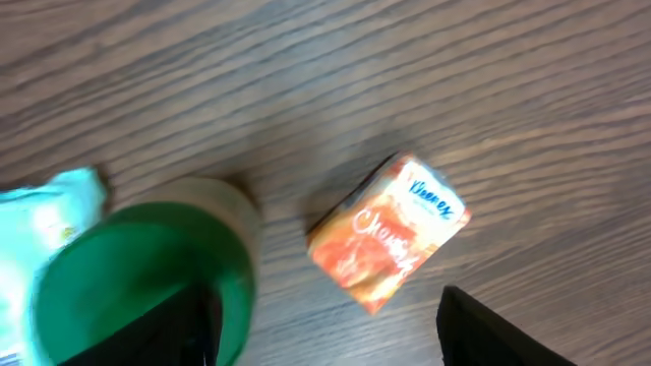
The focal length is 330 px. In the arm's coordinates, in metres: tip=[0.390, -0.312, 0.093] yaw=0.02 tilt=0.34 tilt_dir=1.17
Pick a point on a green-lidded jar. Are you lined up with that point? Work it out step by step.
Green-lidded jar: pixel (179, 240)
Going straight down, the gripper lands at: (301, 218)
Gap right in the image ≈ -0.043 m
Gap up in the image ≈ 0.016 m, ignoring height (the point only appears below the landing spot because of the viewpoint)
Image right, in the arm's axes = (cos(yaw), sin(yaw)) = (cos(0.02), sin(0.02)) = (1.000, 0.020)
Image up, in the arm's axes = (-sin(yaw), cos(yaw)) = (-0.020, 1.000)
Move = gap right × image right + gap up × image up = -0.043 × (1.000, 0.020) + 0.016 × (-0.020, 1.000) = (-0.043, 0.015) m
New position = tip + move = (0.390, -0.312) + (-0.043, 0.015) = (0.347, -0.297) m
Distance to move = √((-0.043)² + 0.015²) = 0.046 m
Lined up (within 0.02 m)? 0.046 ≥ 0.02, so no
